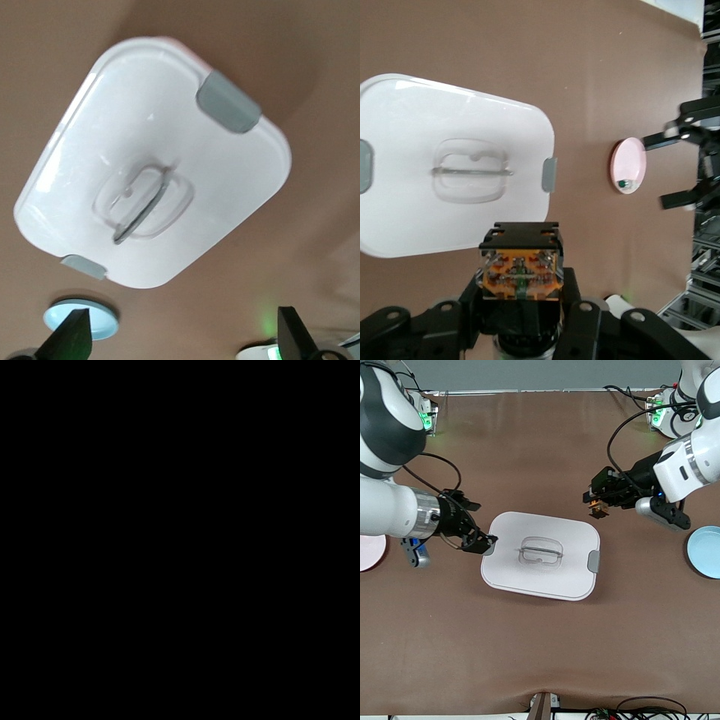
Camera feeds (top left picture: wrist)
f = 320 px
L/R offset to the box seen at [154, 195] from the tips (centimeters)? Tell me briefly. Should be 4.4 cm to the left.
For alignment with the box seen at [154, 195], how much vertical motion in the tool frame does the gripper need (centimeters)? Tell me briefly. That's 3.8 cm up, gripper frame.
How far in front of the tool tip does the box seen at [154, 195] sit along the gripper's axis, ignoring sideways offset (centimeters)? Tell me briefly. 20.7 cm.
